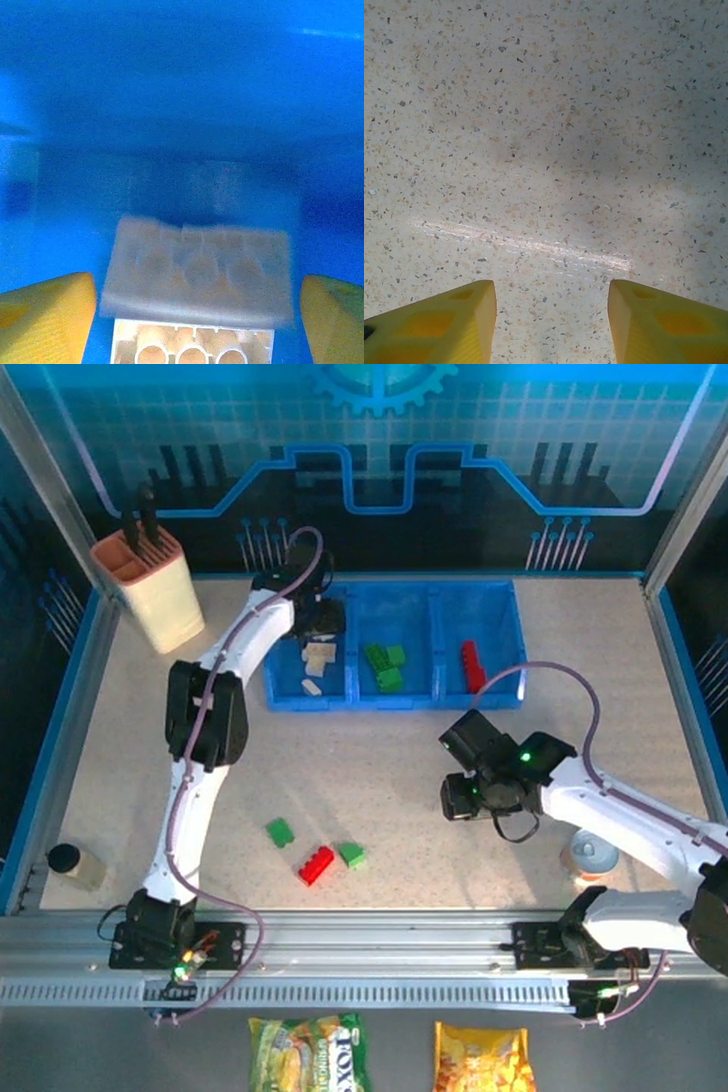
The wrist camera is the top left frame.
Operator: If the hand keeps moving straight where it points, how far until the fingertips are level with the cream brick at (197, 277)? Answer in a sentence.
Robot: Along the tool axis, the cream brick at (197, 277) sits beyond the tool tip by 21 millimeters.
